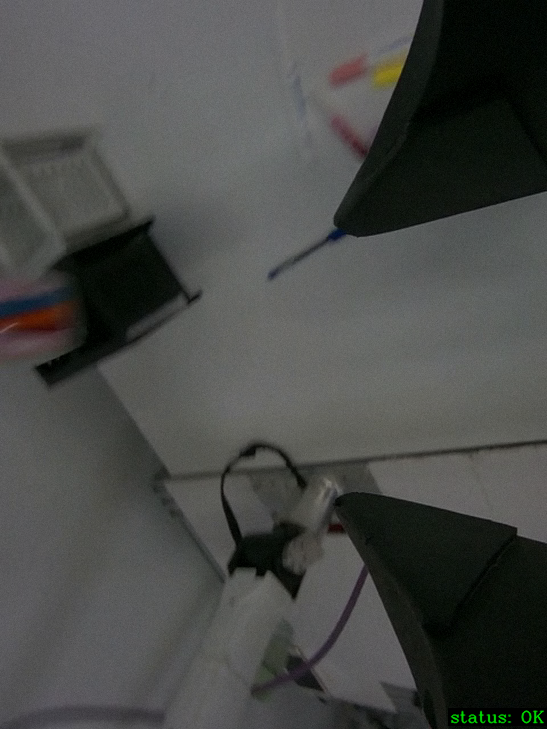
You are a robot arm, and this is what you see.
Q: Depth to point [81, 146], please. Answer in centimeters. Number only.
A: 47.9
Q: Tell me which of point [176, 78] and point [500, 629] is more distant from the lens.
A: point [176, 78]
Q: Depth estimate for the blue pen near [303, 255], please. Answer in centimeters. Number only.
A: 46.2
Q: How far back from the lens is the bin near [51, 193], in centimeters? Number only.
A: 42.9
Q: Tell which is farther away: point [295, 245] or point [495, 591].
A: point [295, 245]
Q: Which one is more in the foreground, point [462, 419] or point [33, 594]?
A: point [462, 419]
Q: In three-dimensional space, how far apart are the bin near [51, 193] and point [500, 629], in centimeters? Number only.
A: 48.3
